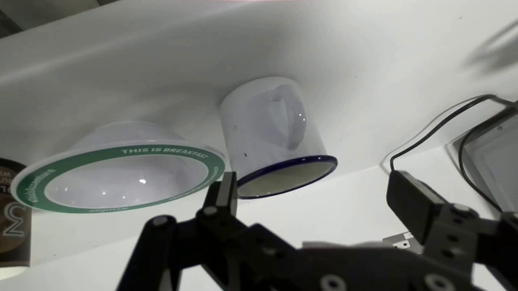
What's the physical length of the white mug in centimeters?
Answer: 10.7cm.
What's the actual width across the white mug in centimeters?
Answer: 7.2cm.
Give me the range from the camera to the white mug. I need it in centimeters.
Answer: 19.5cm.
